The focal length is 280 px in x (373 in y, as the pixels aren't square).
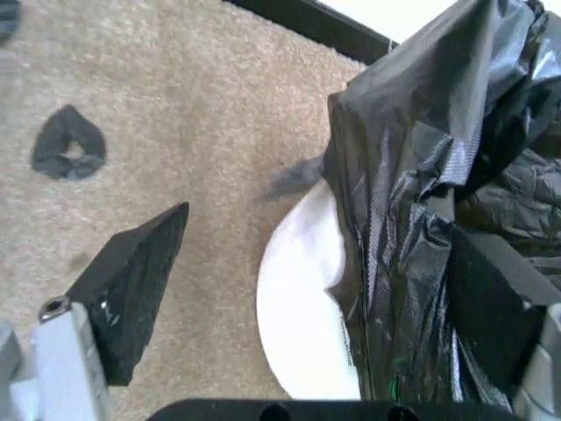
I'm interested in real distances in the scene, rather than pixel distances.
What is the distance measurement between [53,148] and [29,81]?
62 mm

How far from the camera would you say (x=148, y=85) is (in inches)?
13.95

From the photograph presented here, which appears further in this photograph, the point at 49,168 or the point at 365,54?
the point at 365,54

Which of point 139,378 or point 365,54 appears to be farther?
point 365,54

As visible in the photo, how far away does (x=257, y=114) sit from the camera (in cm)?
41.1

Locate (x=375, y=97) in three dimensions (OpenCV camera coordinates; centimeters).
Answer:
(4.8, -4.3, 14.1)

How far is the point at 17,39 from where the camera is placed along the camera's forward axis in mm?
305

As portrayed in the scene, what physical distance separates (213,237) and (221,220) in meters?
0.019

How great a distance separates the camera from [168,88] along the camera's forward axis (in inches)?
14.34

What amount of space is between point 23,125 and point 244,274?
0.870ft

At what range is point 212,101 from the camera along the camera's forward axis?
0.386m

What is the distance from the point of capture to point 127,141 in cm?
33.2

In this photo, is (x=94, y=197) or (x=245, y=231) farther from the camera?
(x=245, y=231)

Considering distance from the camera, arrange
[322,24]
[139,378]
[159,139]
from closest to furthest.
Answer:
[139,378] → [159,139] → [322,24]

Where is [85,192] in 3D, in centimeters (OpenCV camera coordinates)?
(-20.9, -1.7, 30.5)

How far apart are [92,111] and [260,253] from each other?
9.21 inches

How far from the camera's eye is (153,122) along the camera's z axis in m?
0.349

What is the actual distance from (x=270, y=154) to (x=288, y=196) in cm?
5.2

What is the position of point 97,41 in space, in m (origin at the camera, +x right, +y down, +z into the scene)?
(-0.217, -0.155, 0.338)

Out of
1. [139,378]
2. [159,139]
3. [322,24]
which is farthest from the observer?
[322,24]

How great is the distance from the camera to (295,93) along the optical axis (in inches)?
17.57

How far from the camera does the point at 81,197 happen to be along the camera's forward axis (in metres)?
0.303
